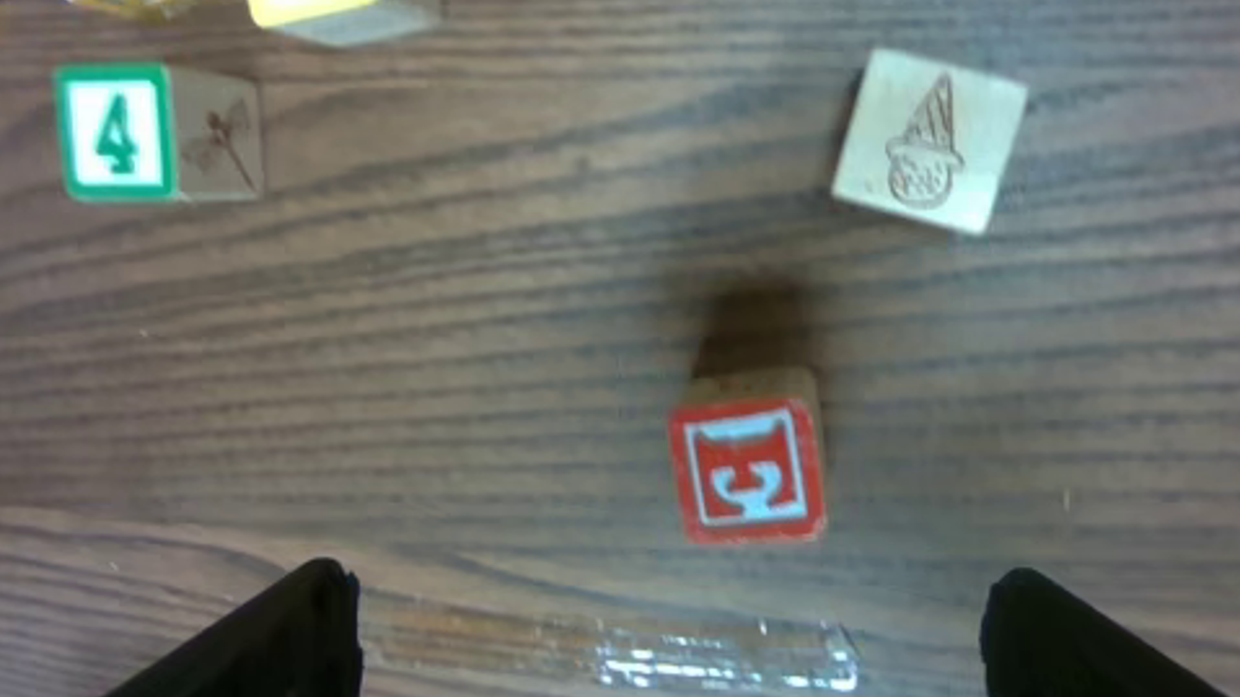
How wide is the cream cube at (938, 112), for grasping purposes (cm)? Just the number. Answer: 2.9
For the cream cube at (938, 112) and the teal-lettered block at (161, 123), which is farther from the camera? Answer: teal-lettered block
